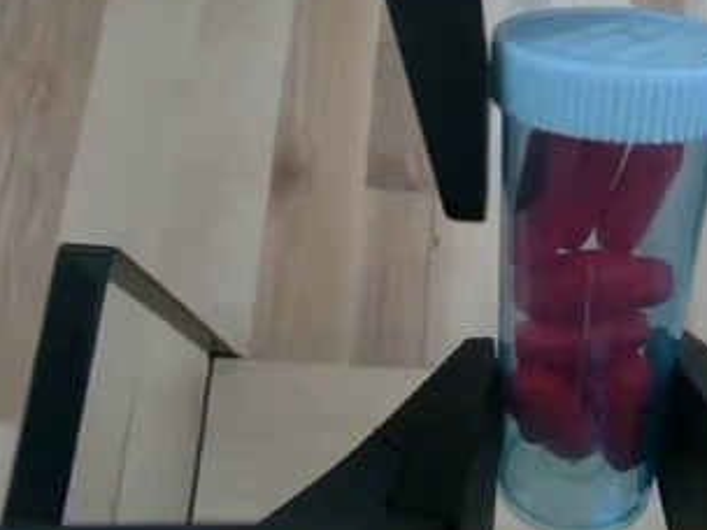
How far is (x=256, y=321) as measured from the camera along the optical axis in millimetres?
349

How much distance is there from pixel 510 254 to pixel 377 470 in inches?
1.16

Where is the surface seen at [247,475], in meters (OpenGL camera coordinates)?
(-0.037, -0.076, -0.289)

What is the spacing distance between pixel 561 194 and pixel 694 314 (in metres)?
0.304

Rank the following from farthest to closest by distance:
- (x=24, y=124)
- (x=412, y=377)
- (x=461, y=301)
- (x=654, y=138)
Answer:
(x=24, y=124) > (x=461, y=301) > (x=412, y=377) > (x=654, y=138)

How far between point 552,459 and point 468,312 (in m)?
0.257

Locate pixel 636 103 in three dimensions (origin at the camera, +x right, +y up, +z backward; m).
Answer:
(0.026, 0.015, -0.066)

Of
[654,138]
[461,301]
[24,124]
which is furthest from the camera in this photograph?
[24,124]

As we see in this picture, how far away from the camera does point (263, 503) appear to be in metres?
0.287

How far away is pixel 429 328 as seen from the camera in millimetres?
345

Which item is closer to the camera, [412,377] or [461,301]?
[412,377]

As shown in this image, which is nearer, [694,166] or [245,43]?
[694,166]

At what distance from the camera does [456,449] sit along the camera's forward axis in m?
0.072

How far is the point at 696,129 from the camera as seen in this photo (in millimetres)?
68

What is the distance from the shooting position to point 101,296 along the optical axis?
6.60 inches

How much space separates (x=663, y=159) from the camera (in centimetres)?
7.0

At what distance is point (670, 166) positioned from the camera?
0.070 m

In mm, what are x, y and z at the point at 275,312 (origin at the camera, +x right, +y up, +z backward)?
(-33, -21, -349)

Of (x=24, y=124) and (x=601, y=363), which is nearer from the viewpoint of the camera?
(x=601, y=363)

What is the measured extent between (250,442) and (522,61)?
24.2 cm

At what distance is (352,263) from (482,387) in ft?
0.878

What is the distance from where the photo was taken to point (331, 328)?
347 mm

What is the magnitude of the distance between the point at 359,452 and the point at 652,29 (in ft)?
0.177
